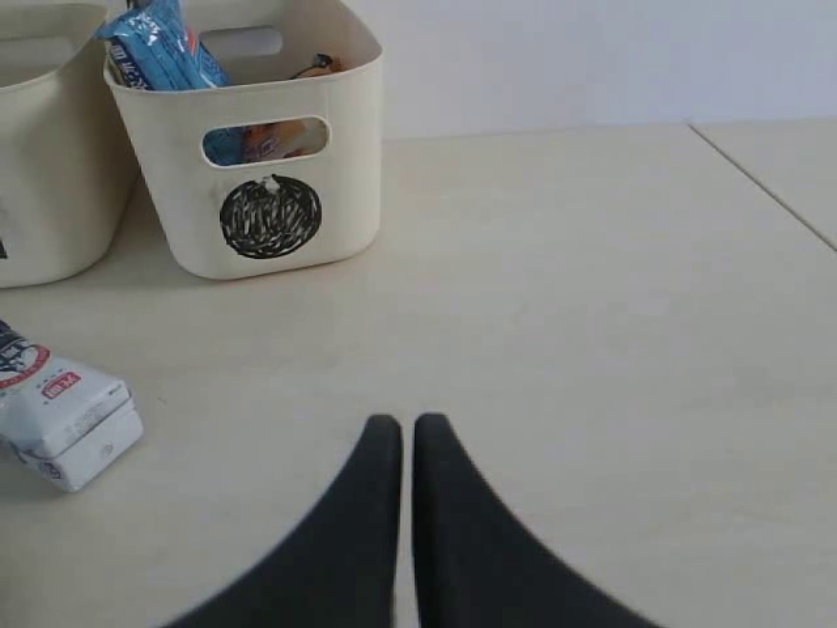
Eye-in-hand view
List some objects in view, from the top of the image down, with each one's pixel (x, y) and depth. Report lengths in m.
blue snack bag: [151, 46]; 0.413 m
white storage bin: [68, 170]; 0.436 m
white storage bin: [232, 223]; 0.433 m
white plastic packet: [67, 420]; 0.307 m

